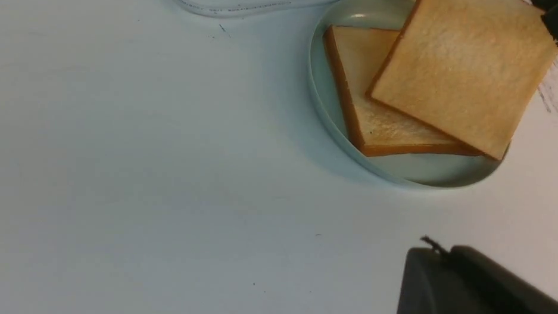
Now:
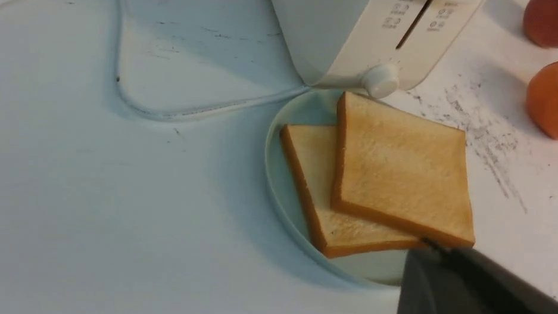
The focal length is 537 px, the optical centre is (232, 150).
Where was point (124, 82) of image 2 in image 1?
out of view
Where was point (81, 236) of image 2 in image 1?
[130, 120]
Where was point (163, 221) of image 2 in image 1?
[207, 112]
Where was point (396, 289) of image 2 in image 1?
[430, 189]
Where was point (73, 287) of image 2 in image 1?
[123, 165]
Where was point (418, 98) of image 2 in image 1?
hidden
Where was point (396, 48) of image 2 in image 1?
out of view
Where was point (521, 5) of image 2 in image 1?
out of view
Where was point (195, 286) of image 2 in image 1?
[236, 174]
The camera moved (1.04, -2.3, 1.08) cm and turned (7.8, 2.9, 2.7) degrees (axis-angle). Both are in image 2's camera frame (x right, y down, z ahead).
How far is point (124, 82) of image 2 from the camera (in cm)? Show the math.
Same point in image 1: out of view, so can't triangulate
Estimated depth ≈ 44.3 cm
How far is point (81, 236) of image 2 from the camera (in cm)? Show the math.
Same point in image 1: (130, 120)
Lens distortion: small
Without the rotation = (130, 120) rotated by (-7.8, -2.9, -2.7) degrees = (102, 199)
Parallax in y = 199 - 236 = -37 px
Pixels from centre = 199 - 150 = 49 px
Depth = (focal length · move down - pixels from centre · move ahead) / parallax = (537 · (-2.3) - 49 · 1.08) / (-37) = (-1235.1 - 52.92) / (-37) = -1288.02 / (-37) = 34.8 cm
